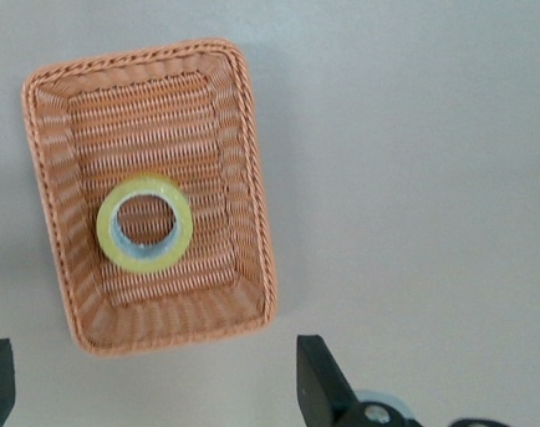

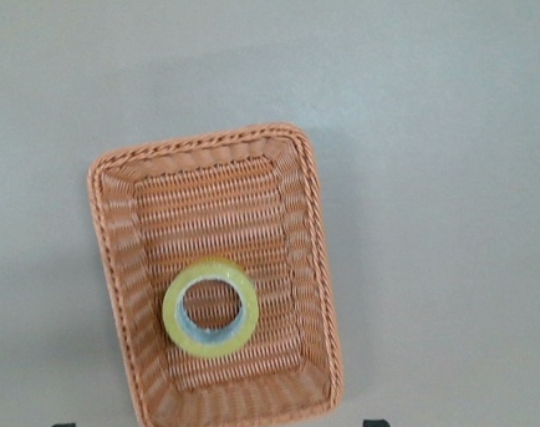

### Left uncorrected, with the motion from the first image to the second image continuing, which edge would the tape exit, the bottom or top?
Bottom.

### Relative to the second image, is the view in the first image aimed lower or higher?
Lower.

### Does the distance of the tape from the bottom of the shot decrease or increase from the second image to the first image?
Increase.

